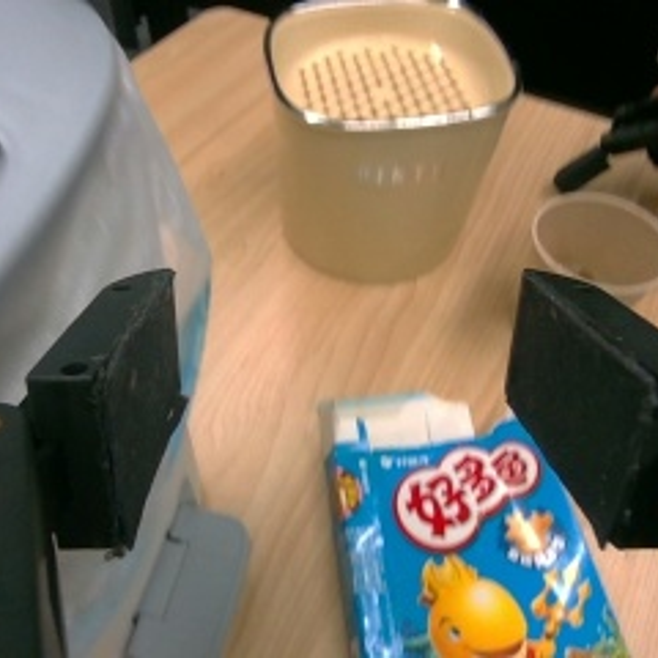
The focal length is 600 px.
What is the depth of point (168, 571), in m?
0.267
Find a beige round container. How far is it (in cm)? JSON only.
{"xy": [396, 80], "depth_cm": 37.9}
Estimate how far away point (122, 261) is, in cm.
12.7
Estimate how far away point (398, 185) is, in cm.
33.5
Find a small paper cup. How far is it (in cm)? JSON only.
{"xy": [604, 242], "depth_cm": 35.1}
